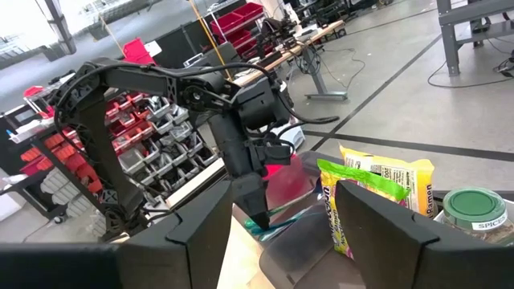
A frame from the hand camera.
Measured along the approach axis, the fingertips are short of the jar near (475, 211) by 99 mm.
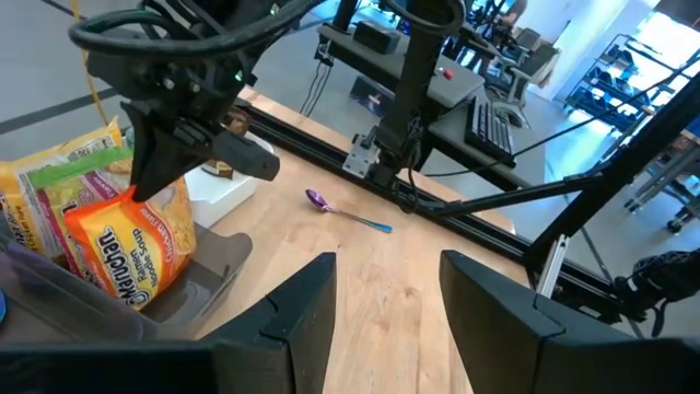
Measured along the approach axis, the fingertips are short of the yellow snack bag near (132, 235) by 185 mm.
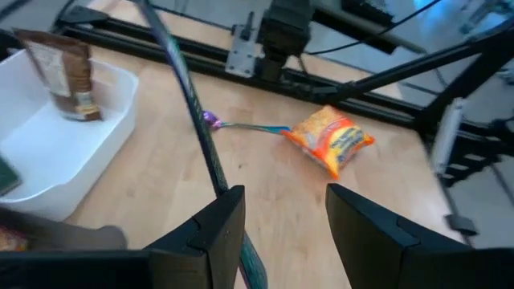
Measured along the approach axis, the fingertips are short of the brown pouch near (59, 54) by 210 mm.
